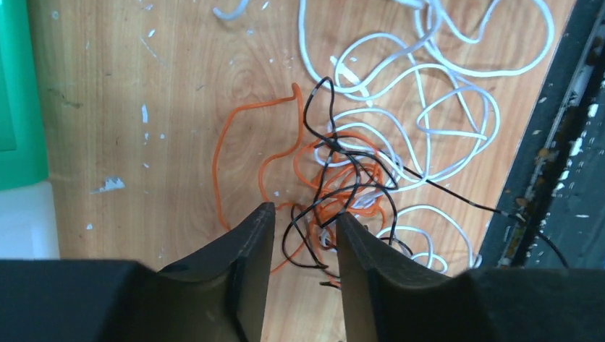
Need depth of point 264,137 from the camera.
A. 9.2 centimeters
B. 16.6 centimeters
B
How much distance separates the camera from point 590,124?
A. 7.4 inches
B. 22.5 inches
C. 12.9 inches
A
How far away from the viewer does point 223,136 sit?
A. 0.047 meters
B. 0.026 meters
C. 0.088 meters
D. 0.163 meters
D
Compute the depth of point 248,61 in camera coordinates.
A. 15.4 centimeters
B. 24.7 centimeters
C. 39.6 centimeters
A
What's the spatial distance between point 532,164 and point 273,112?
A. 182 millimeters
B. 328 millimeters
A
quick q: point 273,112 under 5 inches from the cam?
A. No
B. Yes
A
